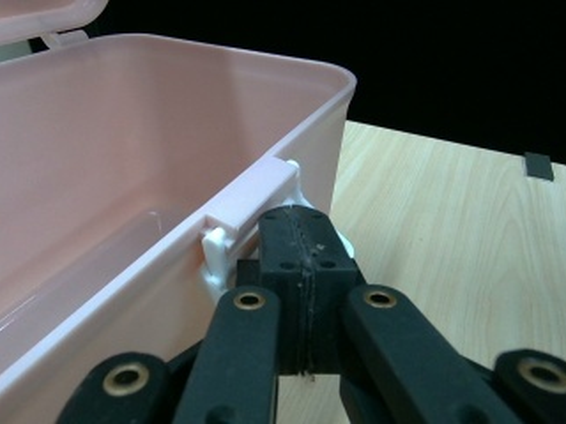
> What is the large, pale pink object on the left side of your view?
It is an open plastic storage bin.
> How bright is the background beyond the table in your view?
Very dark, almost black
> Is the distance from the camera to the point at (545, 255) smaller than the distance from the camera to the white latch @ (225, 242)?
no
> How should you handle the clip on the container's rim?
Gently, without forcing or bending it
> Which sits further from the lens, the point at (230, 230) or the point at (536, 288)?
the point at (536, 288)
